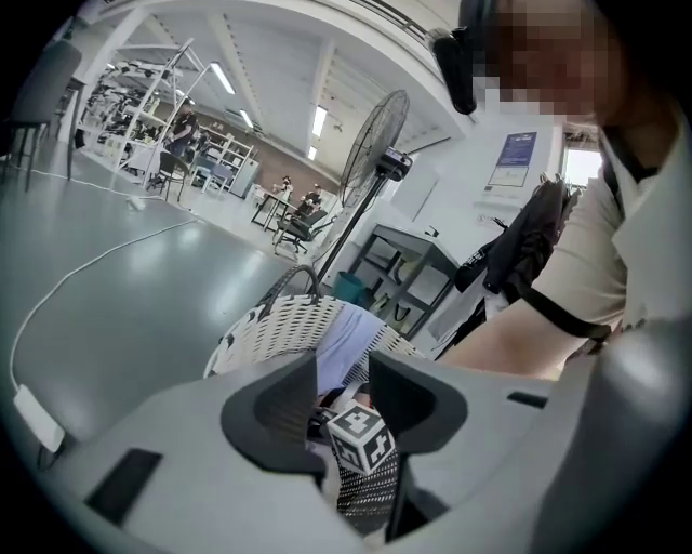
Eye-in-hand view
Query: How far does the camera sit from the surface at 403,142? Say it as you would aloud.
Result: Two hundred forty-six centimetres
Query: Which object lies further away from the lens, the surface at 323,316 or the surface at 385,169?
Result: The surface at 385,169
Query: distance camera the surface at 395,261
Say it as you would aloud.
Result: One hundred fifty-five centimetres
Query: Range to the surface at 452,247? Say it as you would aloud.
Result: One hundred twelve centimetres
